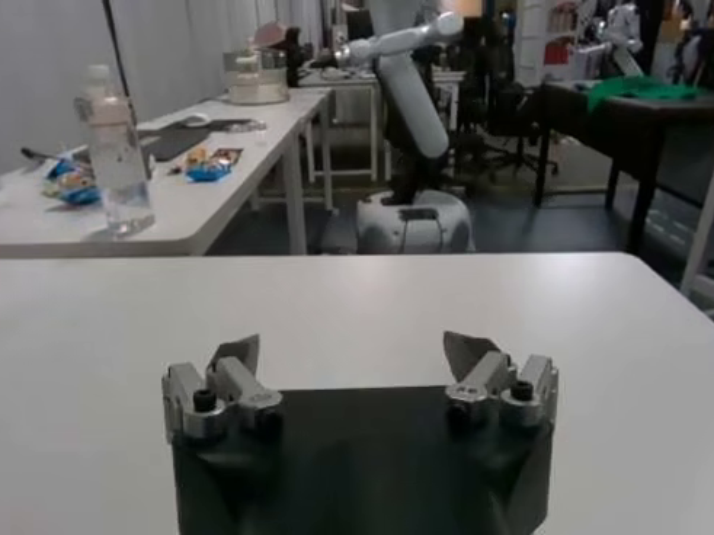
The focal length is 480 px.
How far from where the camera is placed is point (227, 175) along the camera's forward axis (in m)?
1.025

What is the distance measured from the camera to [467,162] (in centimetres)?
396.6

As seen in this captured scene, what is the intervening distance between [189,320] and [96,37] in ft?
9.373

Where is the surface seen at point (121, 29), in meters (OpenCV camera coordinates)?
(-1.416, -1.427, 2.913)

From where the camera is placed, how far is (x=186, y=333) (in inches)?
18.57

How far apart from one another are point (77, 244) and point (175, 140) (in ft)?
2.403

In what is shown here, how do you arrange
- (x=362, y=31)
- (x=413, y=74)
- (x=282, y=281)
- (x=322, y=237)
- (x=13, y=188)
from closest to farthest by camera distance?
(x=282, y=281), (x=13, y=188), (x=413, y=74), (x=322, y=237), (x=362, y=31)

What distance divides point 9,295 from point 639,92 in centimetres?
249.5

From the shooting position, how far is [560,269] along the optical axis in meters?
0.562

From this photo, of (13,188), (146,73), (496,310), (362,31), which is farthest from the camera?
(362,31)

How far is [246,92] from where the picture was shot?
2.154 meters

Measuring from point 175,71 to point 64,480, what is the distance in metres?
3.872

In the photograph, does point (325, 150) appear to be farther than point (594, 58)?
No

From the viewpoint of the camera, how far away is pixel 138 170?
71.7 cm

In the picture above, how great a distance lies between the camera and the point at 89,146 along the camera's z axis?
0.685m

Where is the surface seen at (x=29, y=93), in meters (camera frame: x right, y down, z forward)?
(-1.464, -0.777, 2.170)

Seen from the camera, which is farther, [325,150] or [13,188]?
[325,150]

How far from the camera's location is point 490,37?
3.539 m

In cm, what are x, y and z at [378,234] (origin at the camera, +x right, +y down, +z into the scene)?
(10.4, -15.5, 230.3)

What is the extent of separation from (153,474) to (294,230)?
5.409ft

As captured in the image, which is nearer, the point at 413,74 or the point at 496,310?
the point at 496,310

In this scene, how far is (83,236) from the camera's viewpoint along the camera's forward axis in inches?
28.16

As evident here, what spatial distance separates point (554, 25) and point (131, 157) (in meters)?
5.099
